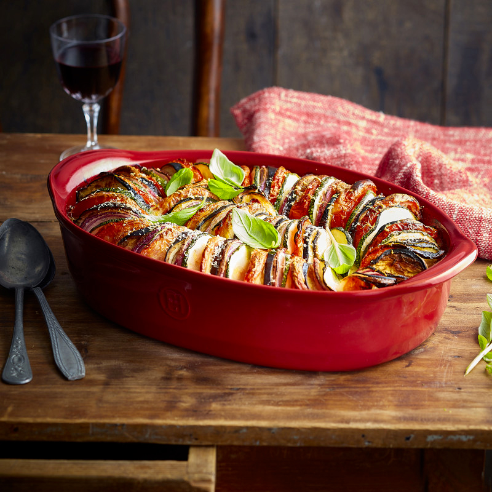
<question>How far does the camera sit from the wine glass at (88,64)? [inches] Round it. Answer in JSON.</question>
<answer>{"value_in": 43}</answer>
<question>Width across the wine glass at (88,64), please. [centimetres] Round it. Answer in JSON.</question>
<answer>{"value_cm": 8}</answer>
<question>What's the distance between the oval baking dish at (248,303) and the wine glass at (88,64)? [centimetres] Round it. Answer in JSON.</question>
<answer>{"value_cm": 50}</answer>
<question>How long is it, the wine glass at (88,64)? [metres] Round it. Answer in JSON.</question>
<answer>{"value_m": 0.17}</answer>
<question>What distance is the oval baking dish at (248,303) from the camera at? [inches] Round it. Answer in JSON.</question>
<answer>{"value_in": 29}</answer>
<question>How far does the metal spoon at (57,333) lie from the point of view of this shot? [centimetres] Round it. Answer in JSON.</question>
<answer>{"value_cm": 80}</answer>
